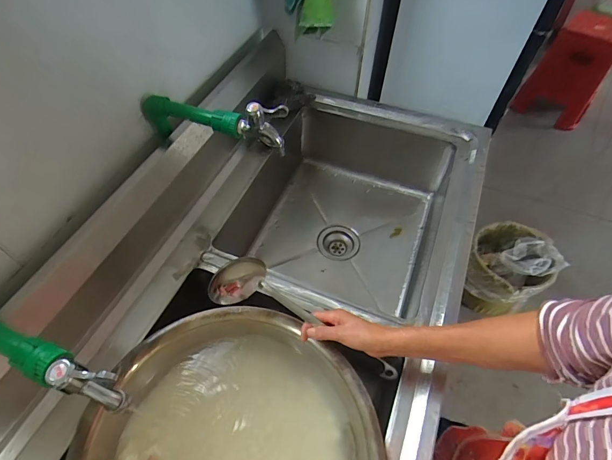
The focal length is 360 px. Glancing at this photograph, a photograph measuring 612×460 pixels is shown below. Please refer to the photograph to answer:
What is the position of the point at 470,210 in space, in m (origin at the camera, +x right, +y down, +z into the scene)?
(0.327, -0.039, 0.721)

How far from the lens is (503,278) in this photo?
1163 millimetres

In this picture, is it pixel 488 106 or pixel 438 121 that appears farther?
pixel 488 106

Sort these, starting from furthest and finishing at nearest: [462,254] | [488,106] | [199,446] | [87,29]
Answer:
[488,106] → [87,29] → [462,254] → [199,446]

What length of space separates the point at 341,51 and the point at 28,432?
89.1cm

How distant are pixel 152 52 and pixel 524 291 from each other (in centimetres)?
127.6

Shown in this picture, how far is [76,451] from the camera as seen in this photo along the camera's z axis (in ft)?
1.526

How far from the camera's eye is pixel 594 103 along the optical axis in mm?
1686

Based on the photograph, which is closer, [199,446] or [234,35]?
[199,446]

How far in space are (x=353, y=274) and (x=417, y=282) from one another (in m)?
0.156

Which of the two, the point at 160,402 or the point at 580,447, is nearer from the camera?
the point at 580,447

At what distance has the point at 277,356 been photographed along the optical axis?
1.919ft

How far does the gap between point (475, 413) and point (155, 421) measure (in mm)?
973

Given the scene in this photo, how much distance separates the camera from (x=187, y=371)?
56.9 centimetres

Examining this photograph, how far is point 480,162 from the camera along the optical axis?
30.89 inches

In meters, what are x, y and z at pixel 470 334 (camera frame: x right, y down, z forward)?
(0.211, 0.135, 0.461)

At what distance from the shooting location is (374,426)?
1.587 feet

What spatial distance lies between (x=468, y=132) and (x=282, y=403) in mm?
707

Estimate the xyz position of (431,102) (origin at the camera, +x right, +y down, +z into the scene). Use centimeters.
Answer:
(36.3, -36.8, 105.9)

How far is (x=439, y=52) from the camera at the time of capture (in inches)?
33.19

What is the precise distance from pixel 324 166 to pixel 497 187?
106.8cm

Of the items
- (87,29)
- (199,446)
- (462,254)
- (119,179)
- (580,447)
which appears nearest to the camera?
(580,447)

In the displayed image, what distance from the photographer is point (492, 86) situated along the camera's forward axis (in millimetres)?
1058
